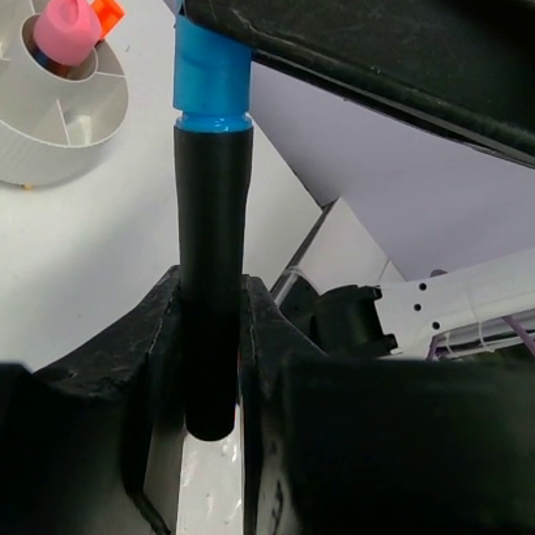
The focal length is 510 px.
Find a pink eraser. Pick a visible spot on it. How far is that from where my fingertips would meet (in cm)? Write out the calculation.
Where the fingertips would meet: at (215, 284), depth ≈ 14.9 cm
Pink eraser: at (67, 31), depth ≈ 36.1 cm
Ahead = object depth - fingertip depth = 36.1 - 14.9 = 21.2 cm
Right of the fingertips ≈ -11.4 cm
Down from the fingertips ≈ -15.4 cm
Total distance = √(ahead² + right² + down²) = √(21.2² + (-11.4)² + (-15.4)²) = 28.6 cm
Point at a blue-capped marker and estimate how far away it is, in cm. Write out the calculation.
Location: (214, 131)
Edge pixels: (178, 192), (247, 191)
Size in the image = √((247 - 178)² + (192 - 191)²) = 69 px
Actual size ≈ 1.5 cm
Distance from the camera = focal length × actual size / size in the image = 510 × 1.5 / 69 = 11.1 cm
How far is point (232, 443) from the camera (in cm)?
49.9
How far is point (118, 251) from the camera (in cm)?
50.0
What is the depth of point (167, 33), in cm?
68.2
